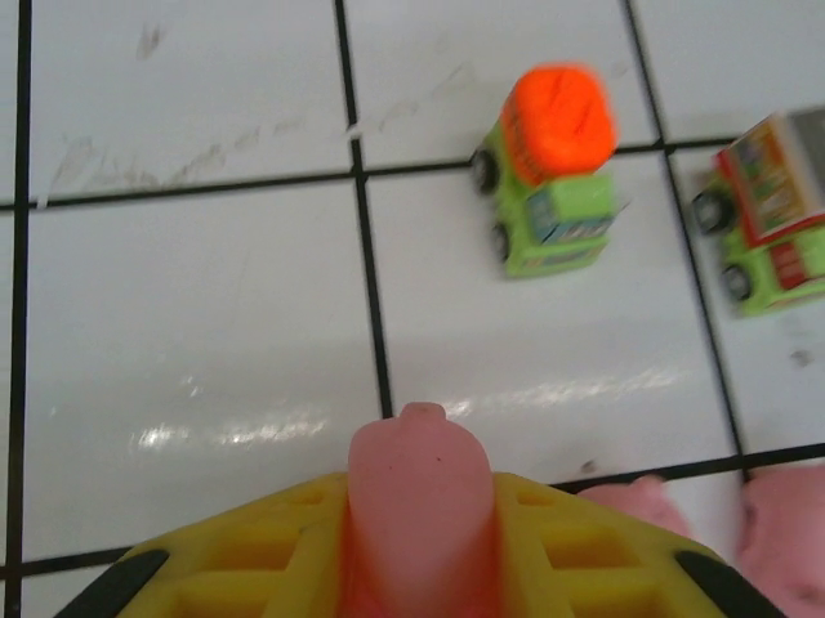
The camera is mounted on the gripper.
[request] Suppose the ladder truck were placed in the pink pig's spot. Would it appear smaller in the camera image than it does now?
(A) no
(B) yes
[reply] (A)
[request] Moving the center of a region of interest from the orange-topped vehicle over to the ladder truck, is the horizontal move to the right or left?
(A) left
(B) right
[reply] (B)
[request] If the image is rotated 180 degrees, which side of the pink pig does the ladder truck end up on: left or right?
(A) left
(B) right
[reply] (A)
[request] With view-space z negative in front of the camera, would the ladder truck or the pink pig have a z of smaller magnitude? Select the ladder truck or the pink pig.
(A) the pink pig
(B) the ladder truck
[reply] (A)
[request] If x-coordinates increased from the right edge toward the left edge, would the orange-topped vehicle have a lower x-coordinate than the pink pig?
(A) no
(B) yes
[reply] (B)
